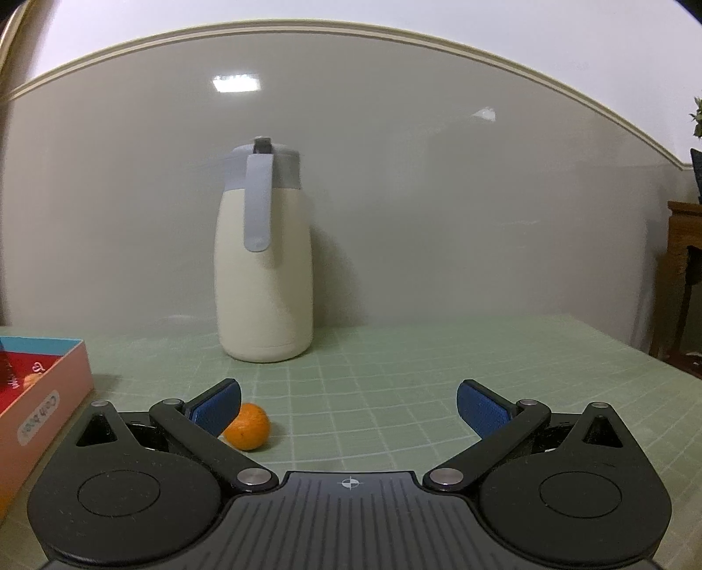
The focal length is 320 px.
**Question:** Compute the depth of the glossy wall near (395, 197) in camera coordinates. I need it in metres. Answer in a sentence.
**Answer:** In this image, the depth of the glossy wall near (395, 197) is roughly 0.522 m.

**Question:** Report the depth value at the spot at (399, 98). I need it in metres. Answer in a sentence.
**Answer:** From the lens, the spot at (399, 98) is about 0.485 m away.

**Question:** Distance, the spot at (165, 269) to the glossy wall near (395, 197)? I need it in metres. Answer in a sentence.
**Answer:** The segment joining the spot at (165, 269) and the glossy wall near (395, 197) has a length of 0.402 m.

